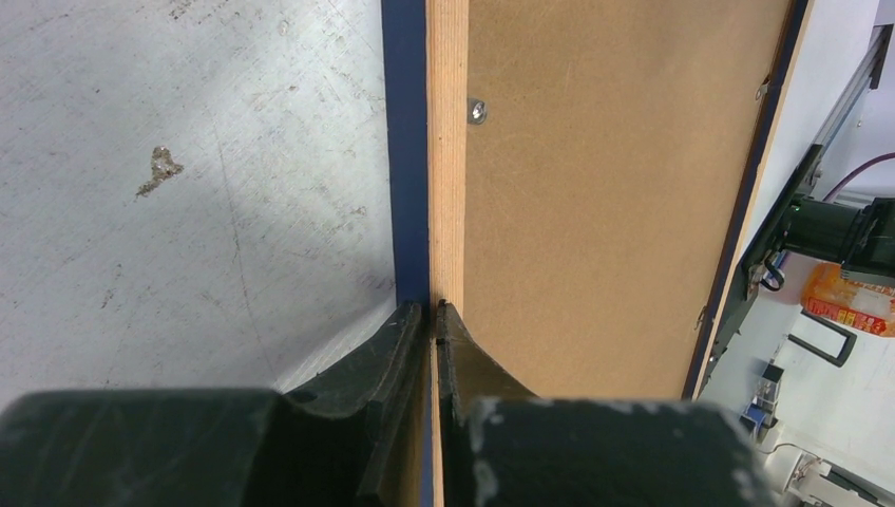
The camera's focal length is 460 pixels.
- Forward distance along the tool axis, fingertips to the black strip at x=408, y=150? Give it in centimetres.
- 2.8 centimetres
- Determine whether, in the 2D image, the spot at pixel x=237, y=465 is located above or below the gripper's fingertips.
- below
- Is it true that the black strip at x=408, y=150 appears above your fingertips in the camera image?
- yes
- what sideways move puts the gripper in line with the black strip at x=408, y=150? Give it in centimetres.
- left: 0.6 centimetres
